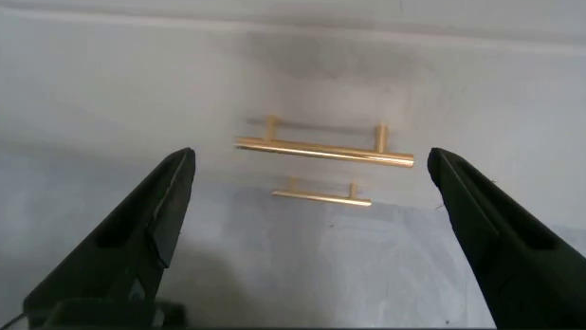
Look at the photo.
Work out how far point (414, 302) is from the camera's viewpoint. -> About 573 mm
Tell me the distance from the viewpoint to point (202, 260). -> About 625 mm
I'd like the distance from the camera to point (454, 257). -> About 588 mm
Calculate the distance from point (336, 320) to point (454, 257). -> About 254 mm
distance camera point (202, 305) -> About 608 mm
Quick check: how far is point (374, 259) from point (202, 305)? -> About 349 mm
